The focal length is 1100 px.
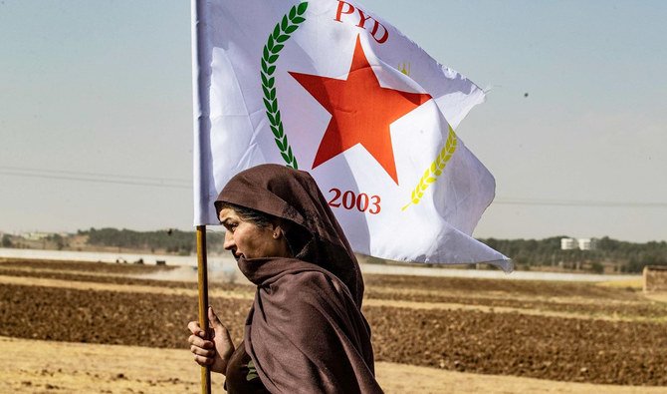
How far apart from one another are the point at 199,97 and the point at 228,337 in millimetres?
1255

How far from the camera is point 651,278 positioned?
62.2 meters

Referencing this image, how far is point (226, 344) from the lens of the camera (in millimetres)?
3432

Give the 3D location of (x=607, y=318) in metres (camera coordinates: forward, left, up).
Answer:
(35.34, -8.78, -3.89)

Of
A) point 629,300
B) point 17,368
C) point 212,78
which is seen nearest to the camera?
point 212,78

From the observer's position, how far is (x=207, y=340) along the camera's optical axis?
3459mm

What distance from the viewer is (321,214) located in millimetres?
2910

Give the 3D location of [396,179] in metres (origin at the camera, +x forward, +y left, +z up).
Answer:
(4.90, -0.28, 0.08)

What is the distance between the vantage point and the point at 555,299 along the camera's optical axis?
2056 inches

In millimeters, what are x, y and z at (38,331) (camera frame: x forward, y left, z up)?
(20906, 5591, -2545)

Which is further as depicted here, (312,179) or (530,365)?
(530,365)

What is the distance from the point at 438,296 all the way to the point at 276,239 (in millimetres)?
45986

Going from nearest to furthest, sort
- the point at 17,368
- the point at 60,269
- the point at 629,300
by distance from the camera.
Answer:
the point at 17,368 → the point at 629,300 → the point at 60,269

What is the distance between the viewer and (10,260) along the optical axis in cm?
7362

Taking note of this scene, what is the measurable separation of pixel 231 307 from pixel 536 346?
45.2ft

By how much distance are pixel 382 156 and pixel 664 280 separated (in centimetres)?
6014

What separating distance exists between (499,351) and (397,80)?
1558cm

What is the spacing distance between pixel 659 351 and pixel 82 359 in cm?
1140

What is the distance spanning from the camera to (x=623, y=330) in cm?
2695

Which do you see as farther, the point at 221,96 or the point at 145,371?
the point at 145,371

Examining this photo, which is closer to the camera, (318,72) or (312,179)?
(312,179)

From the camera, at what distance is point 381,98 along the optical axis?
509 centimetres

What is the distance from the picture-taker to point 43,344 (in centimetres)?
1880
